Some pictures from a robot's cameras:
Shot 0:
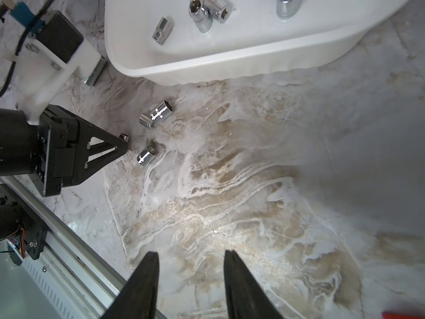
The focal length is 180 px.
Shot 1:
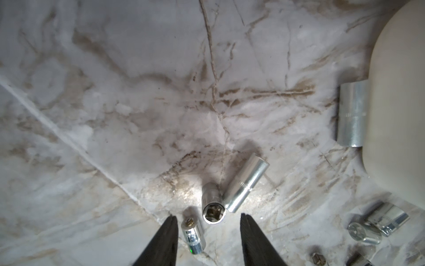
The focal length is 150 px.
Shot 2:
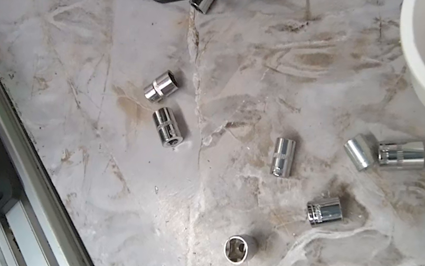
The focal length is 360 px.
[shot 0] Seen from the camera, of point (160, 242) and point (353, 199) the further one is point (160, 242).
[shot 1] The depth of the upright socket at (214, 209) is 0.106 meters.
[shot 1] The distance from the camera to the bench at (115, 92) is 0.110 meters.
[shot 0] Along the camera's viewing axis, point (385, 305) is 0.160 meters out.
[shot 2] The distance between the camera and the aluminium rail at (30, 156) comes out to 0.353 meters.
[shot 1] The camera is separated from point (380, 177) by 0.118 meters.
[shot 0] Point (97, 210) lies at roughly 0.265 meters from the camera.
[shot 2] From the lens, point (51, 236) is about 0.320 meters away.
